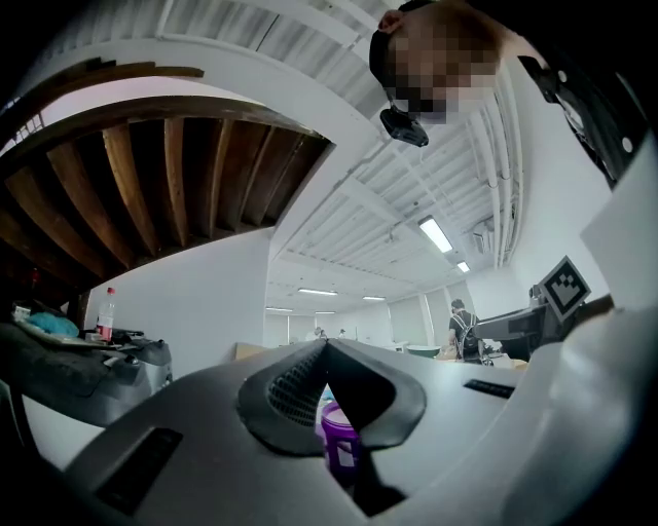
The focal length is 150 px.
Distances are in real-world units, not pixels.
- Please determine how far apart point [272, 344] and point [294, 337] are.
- Approximately 33.4 in.
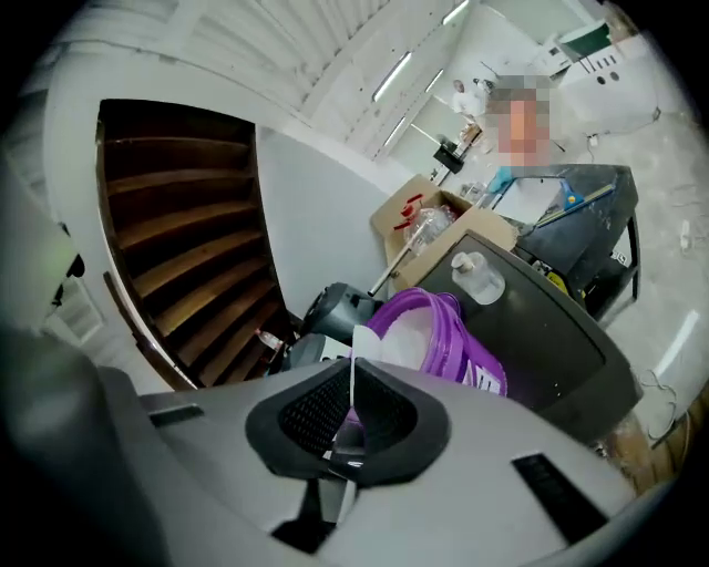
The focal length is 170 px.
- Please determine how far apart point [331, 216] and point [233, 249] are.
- Approximately 34.4 in.
